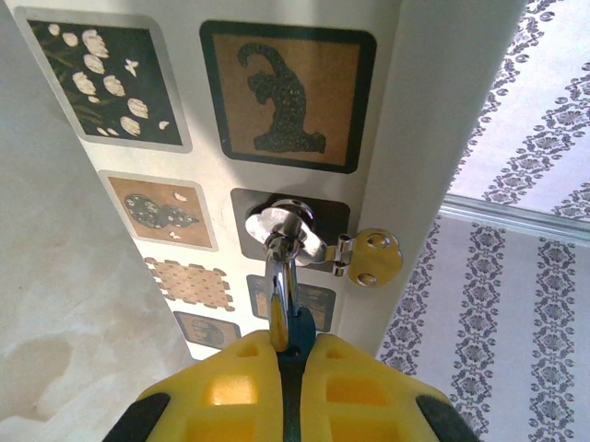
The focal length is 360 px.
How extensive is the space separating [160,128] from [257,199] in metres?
0.027

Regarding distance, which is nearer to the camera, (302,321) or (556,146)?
(302,321)

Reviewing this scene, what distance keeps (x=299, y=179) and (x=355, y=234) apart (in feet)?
0.065

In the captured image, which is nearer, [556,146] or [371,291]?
[371,291]

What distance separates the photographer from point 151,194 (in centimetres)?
9.7

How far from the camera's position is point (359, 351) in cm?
8.2

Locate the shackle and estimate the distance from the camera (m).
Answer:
(278, 285), 0.083 m

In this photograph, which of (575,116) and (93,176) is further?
(575,116)

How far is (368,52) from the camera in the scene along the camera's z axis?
0.189 feet

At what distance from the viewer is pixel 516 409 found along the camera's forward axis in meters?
0.642

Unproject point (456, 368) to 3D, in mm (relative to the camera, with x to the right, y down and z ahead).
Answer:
(317, 273, 679)

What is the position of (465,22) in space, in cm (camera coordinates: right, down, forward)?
(2.5, -2.9, 5.1)

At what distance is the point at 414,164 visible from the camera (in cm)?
6.9

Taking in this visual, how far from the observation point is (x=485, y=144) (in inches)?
24.66

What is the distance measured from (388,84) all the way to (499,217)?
2.714ft

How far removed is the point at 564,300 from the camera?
705 millimetres

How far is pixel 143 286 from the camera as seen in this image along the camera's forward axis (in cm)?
15.5

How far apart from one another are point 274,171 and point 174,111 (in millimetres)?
24
